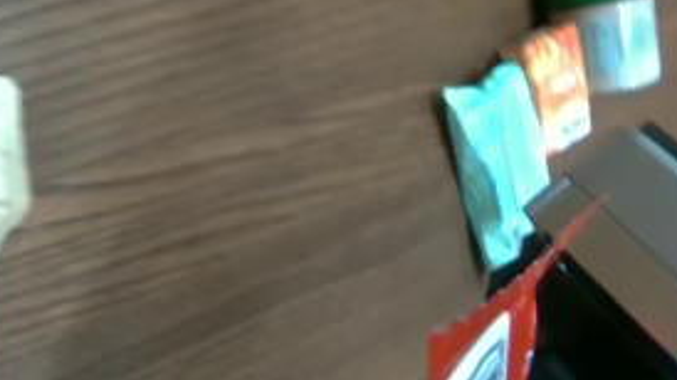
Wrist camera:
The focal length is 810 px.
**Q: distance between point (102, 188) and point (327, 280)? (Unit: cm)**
13.9 centimetres.

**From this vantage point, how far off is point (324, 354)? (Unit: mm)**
406 millimetres.

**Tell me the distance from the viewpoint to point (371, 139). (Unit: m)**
0.430 metres.

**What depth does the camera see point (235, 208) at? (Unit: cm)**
35.9 centimetres.

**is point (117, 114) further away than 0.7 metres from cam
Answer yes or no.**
No.

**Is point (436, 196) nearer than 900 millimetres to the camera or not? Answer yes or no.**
Yes.

